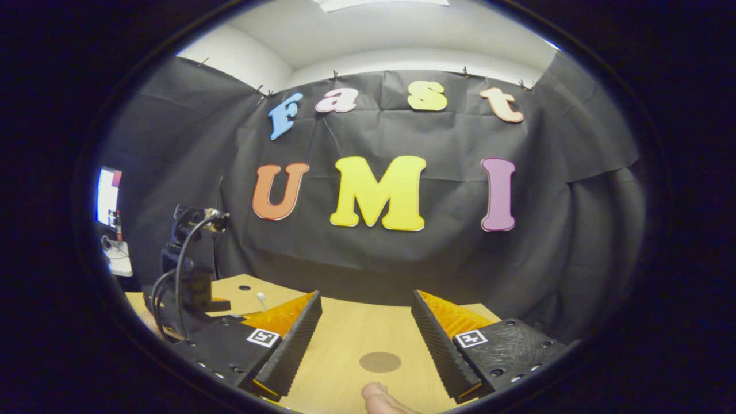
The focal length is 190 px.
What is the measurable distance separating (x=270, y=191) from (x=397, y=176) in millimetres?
609

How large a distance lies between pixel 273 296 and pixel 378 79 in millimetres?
1371

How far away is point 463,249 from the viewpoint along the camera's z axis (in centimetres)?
57.9

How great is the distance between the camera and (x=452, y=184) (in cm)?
61.8

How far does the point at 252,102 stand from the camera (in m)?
0.976

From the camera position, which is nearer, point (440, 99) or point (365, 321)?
point (365, 321)

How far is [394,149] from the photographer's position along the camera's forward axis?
0.717 m

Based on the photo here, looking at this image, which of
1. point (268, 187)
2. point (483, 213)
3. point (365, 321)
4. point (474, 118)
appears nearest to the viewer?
point (365, 321)

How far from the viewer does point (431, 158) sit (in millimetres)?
666

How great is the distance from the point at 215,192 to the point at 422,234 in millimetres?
1156

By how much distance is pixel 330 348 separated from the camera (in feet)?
1.088

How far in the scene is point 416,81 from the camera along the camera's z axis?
761 millimetres

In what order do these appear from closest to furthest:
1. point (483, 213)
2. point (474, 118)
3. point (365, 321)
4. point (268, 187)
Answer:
point (365, 321) → point (483, 213) → point (474, 118) → point (268, 187)

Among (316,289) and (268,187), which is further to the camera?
(268,187)

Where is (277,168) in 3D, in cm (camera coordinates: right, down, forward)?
(-47.6, -25.0, 83.3)

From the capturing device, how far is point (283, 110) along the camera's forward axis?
3.085 ft

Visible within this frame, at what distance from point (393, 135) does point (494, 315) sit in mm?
931

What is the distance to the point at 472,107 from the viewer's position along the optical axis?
0.663 m

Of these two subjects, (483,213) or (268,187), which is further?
(268,187)

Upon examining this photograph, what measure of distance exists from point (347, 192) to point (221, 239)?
0.817m

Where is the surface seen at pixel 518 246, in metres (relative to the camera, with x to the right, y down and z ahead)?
(0.566, 0.150, 0.522)

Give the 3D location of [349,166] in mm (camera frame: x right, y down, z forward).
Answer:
(-89, -215, 743)

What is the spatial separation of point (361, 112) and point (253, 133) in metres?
0.729
